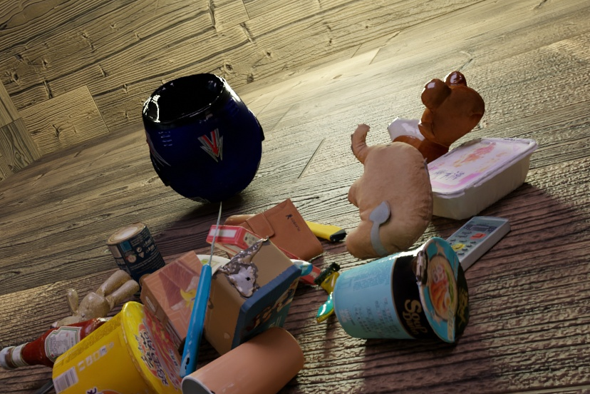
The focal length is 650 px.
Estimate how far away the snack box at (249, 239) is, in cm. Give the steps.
Edges: (210, 230), (319, 273)
True size across the line of sight ≈ 16.1 cm
Size in the image = sqrt((319 - 210)^2 + (273 - 230)^2) = 117 px
Distance = focal length * true size / size in the image = 650 * 16.1 / 117 = 89.4 cm
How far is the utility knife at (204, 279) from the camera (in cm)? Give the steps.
Edges: (220, 203), (185, 376)
True size across the line of sight ≈ 22.1 cm
Size in the image = sqrt((220 - 185)^2 + (376 - 203)^2) = 177 px
Distance = focal length * true size / size in the image = 650 * 22.1 / 177 = 81.2 cm
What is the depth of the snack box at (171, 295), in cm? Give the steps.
Edges: (195, 254), (174, 346)
True size across the line of sight ≈ 12.6 cm
Size in the image = sqrt((195 - 174)^2 + (346 - 254)^2) = 94 px
Distance = focal length * true size / size in the image = 650 * 12.6 / 94 = 87.1 cm
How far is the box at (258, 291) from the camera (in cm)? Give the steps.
Edges: (204, 325), (300, 270)
True size across the line of sight ≈ 12.8 cm
Size in the image = sqrt((300 - 204)^2 + (325 - 270)^2) = 111 px
Distance = focal length * true size / size in the image = 650 * 12.8 / 111 = 75.0 cm
